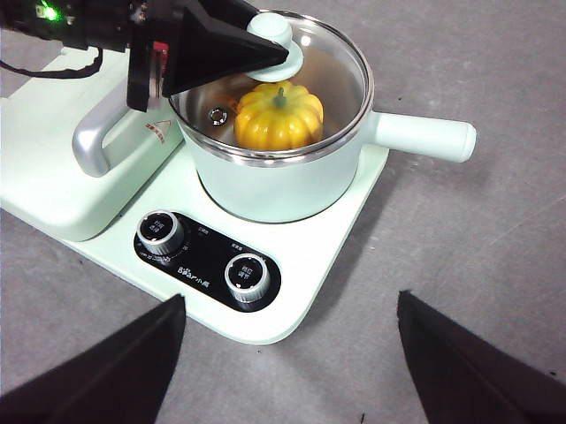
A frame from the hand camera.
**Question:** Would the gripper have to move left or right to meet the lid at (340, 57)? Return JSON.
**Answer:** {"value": "right"}

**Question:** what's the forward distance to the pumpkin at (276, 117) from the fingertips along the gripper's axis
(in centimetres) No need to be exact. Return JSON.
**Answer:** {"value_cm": 24}

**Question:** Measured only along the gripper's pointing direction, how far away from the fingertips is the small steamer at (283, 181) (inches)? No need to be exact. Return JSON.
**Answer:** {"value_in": 7}

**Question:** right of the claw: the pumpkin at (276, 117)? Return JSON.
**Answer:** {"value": false}

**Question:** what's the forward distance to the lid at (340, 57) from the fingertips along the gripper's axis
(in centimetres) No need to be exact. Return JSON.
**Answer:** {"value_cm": 24}

